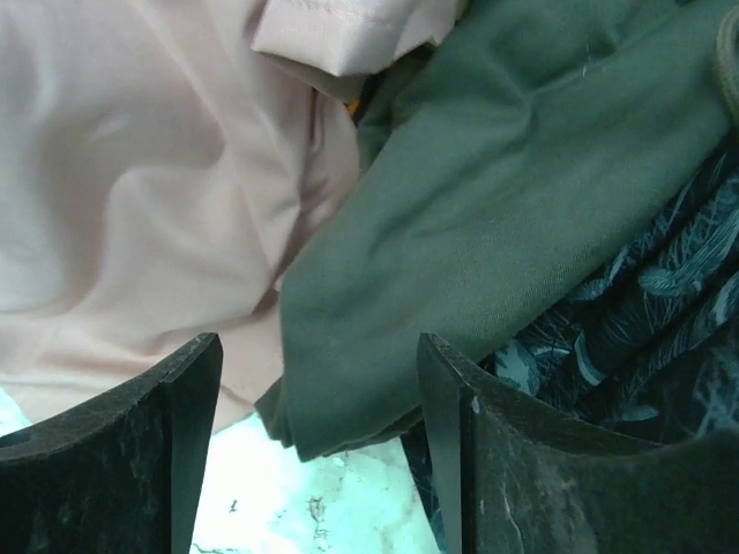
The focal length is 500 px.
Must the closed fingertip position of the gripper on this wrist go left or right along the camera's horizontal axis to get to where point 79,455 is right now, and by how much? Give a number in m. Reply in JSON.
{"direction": "left", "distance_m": 0.025}

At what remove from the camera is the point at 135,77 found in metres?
0.20

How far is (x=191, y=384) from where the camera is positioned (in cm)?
11.4

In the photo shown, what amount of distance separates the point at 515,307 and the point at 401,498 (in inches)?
6.46

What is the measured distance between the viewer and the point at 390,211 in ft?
0.57

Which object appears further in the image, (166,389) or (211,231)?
(211,231)

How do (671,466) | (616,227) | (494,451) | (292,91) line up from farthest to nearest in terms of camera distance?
(292,91), (616,227), (494,451), (671,466)

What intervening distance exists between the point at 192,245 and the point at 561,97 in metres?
0.18

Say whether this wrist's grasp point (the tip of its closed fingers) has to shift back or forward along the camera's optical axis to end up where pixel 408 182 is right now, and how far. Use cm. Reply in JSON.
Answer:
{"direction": "forward", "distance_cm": 2.8}

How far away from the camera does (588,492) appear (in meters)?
0.05

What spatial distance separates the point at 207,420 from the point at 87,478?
0.205ft

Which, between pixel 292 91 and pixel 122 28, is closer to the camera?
pixel 122 28

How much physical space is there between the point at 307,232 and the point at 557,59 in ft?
0.47

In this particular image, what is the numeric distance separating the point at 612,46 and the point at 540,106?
3.4cm

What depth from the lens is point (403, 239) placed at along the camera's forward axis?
0.17m

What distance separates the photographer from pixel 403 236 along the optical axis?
172 mm

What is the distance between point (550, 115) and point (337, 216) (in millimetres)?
90

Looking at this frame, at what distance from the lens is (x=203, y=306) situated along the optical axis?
270 mm

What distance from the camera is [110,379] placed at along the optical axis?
0.887 feet

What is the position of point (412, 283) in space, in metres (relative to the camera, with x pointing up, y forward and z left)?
(-0.002, 0.166, -0.014)

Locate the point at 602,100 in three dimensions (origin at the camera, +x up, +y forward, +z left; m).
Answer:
(0.065, 0.188, -0.085)

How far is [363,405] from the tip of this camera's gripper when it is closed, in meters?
0.03

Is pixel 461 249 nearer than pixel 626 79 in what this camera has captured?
Yes

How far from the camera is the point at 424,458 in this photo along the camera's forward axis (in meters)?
0.27

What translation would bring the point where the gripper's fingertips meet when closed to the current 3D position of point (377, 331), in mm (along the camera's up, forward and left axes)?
(2, 15, -17)

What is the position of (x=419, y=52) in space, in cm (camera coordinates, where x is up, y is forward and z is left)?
(8.8, 19.7, -1.9)

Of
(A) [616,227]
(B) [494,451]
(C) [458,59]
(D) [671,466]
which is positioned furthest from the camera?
(C) [458,59]
